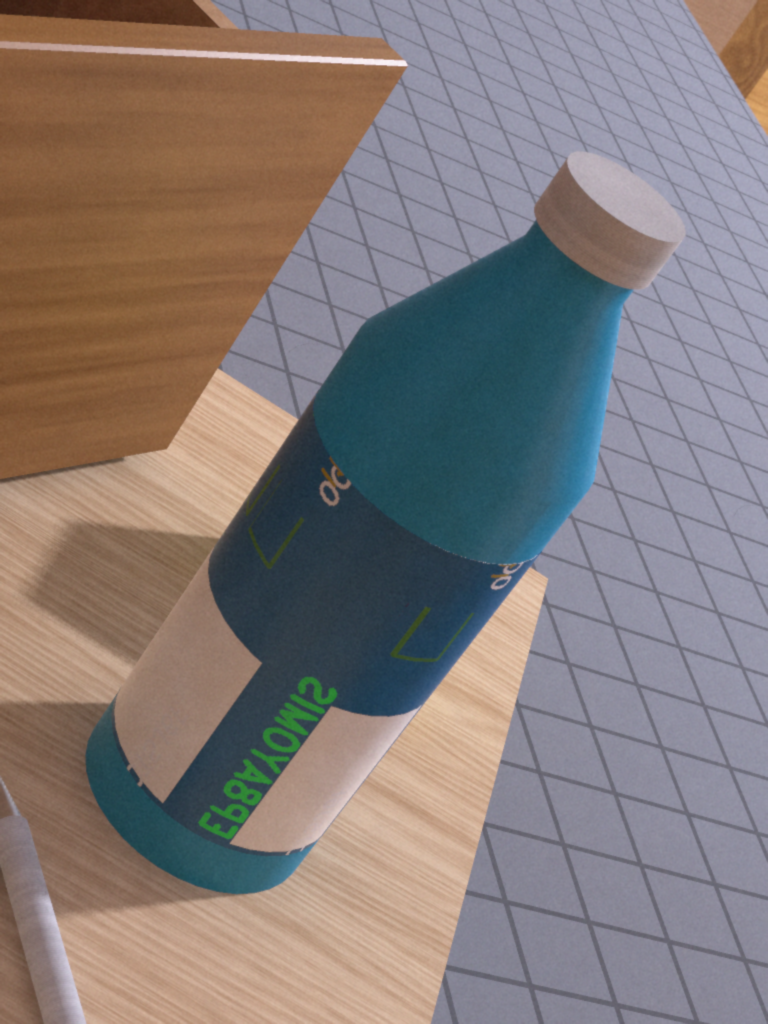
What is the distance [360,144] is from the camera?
92.3cm

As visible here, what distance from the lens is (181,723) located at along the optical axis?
506 millimetres

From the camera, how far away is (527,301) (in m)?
0.453

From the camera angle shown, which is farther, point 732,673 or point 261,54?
point 732,673

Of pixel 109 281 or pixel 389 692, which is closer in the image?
pixel 389 692

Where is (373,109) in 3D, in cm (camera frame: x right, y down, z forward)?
(-0.3, -11.0, 58.4)

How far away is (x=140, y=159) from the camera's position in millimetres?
525

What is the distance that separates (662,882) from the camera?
63.1 cm

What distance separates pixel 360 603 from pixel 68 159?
0.418 ft

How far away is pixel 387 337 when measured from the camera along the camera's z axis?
46.7cm

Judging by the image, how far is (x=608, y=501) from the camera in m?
0.796

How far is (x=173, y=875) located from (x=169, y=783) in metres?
0.026

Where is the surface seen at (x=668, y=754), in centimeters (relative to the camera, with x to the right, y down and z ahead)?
(9.1, 7.8, 68.6)

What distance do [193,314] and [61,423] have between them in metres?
0.048

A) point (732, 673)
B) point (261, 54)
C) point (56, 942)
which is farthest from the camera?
point (732, 673)

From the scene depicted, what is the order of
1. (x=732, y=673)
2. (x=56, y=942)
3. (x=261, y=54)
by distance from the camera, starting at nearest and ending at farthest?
(x=56, y=942), (x=261, y=54), (x=732, y=673)

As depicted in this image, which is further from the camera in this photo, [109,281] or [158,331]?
[158,331]

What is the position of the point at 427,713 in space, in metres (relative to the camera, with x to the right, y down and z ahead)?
(0.013, 0.059, 0.631)

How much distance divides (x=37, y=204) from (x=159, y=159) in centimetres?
3.7

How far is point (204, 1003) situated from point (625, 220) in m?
0.204

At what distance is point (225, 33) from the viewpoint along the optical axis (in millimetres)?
526

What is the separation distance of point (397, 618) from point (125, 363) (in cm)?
15.3

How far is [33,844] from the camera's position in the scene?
1.621ft
